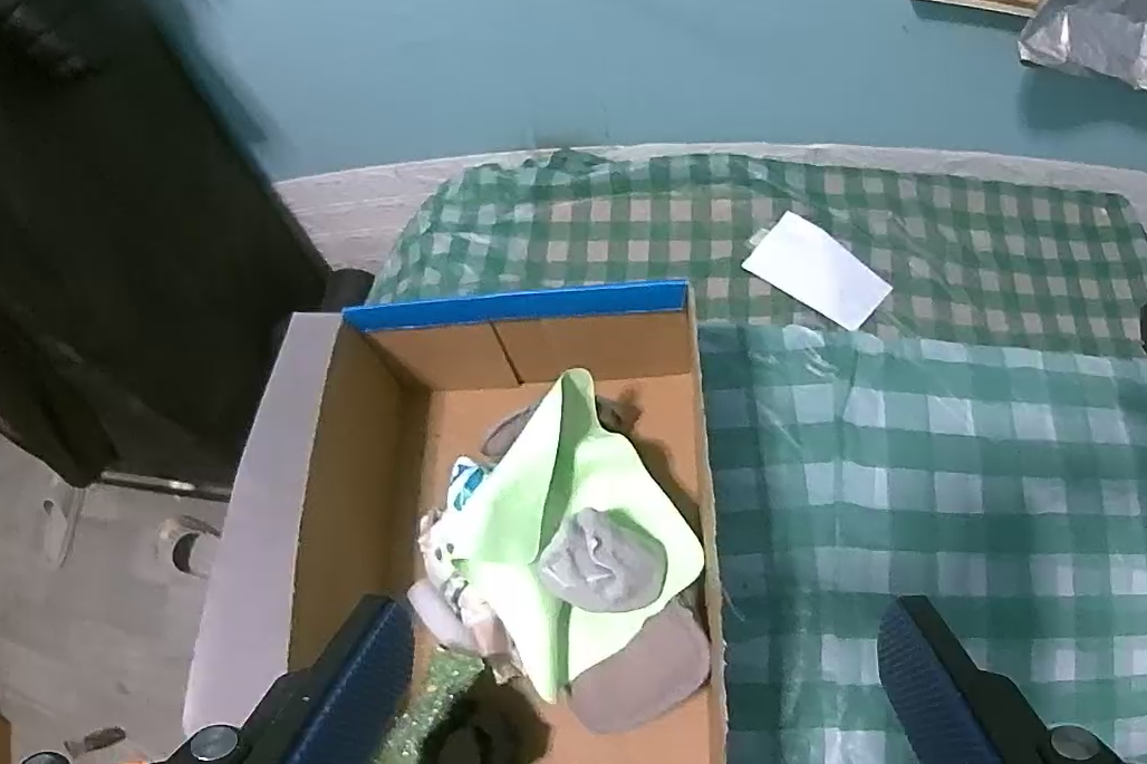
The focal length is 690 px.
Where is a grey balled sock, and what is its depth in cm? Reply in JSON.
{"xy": [606, 562], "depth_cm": 34.8}
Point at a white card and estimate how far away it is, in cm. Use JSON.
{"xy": [815, 267], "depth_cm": 90.2}
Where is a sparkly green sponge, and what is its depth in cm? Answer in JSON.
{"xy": [422, 719], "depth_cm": 33.3}
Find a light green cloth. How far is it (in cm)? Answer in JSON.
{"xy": [579, 511], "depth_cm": 37.0}
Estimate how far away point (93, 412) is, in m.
0.770
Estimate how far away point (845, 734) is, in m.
0.373
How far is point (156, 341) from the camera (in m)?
0.778
